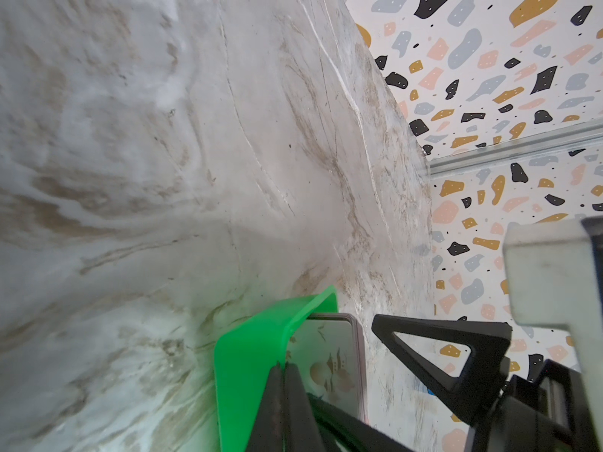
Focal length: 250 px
Question: Which is further into the scene, the spot at <339, 173> or the spot at <250, 115>?
Answer: the spot at <339, 173>

Question: Work out which of the spot at <257, 24> and the spot at <559, 412> is closer to the camera.
Answer: the spot at <559, 412>

Question: Where along the depth axis is the spot at <131, 43>, counting from the camera (cm)? Roughly is fine.
Answer: about 12 centimeters

